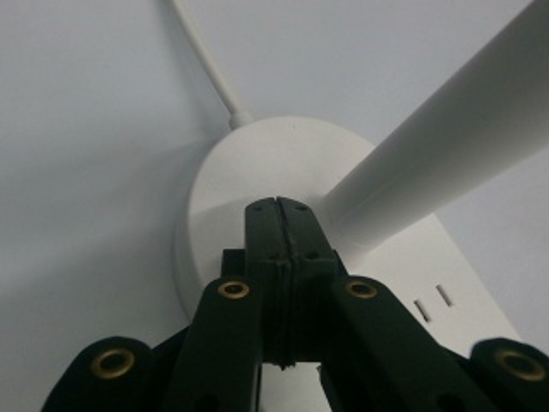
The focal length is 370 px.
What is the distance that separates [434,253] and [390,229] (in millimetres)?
47

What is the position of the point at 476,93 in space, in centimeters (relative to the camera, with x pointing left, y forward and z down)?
(-3.6, 7.1, -2.1)

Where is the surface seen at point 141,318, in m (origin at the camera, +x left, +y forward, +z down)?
(0.045, 0.123, 0.038)

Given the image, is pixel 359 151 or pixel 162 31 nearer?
pixel 359 151

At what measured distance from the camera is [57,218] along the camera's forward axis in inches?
4.92

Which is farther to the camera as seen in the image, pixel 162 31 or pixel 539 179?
pixel 539 179

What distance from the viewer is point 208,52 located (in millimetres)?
173

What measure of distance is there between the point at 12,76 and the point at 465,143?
163mm

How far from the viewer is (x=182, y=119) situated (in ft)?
0.538

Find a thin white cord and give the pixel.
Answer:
(208, 69)

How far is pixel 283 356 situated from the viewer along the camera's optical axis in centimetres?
8.0

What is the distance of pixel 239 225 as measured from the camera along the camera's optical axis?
116 mm

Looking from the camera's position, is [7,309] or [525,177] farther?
[525,177]

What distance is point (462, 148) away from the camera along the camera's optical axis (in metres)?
0.077

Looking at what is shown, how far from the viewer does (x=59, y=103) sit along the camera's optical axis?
14.4cm

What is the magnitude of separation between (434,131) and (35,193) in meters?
0.128

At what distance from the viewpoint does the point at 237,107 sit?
6.23 inches
